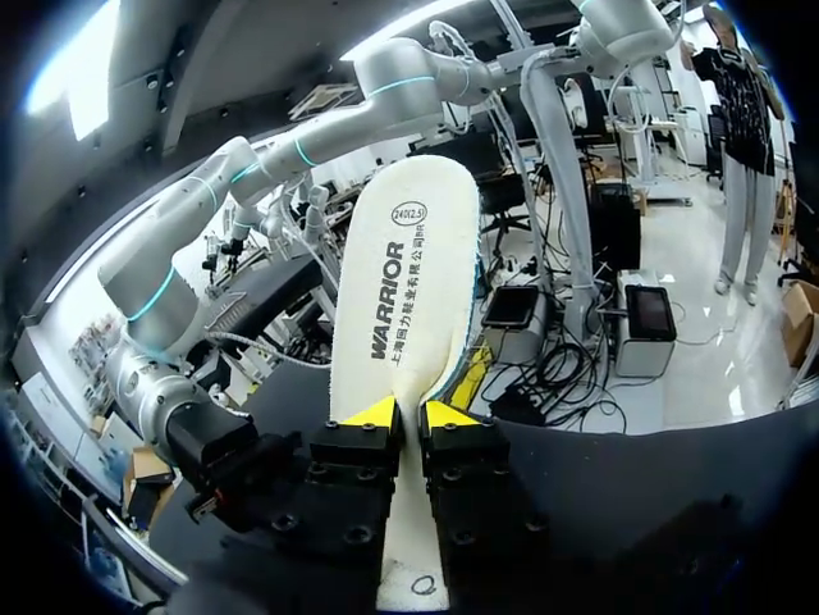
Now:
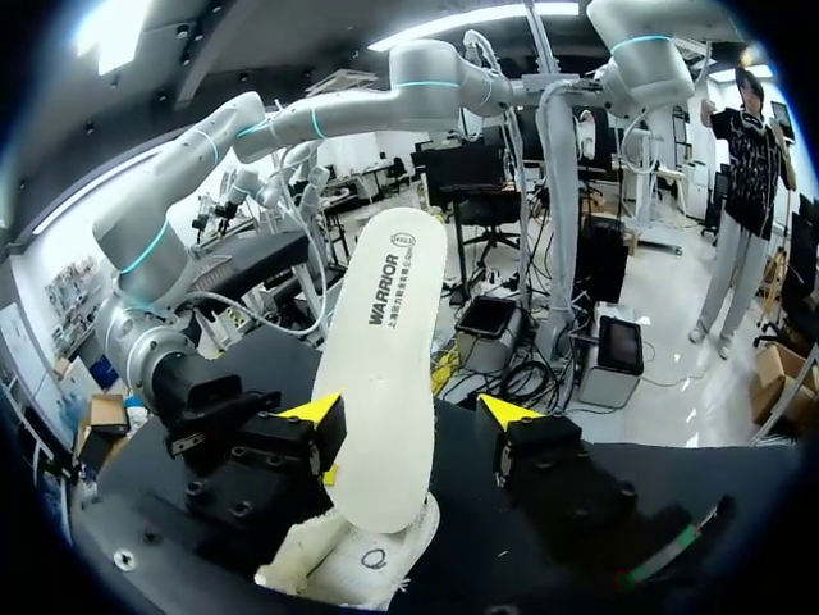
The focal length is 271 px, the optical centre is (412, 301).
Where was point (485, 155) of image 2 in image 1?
[479, 142]
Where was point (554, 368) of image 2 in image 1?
[588, 347]
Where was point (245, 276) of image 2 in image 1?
[262, 310]
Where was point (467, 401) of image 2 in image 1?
[506, 395]
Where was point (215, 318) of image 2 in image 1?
[241, 355]
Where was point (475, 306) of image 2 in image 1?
[498, 297]
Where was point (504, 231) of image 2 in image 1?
[514, 214]
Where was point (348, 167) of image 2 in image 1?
[347, 179]
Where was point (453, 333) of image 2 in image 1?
[481, 329]
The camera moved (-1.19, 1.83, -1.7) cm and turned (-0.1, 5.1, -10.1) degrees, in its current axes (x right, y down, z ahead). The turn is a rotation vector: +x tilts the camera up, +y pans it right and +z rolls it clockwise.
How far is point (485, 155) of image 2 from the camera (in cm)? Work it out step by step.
In image 1: (479, 142)
Lens distortion: too large to triangulate
Depth by eye ≈ 122.9 cm
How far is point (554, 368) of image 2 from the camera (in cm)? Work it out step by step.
In image 1: (588, 347)
Lens distortion: too large to triangulate
Depth by eye ≈ 102.6 cm
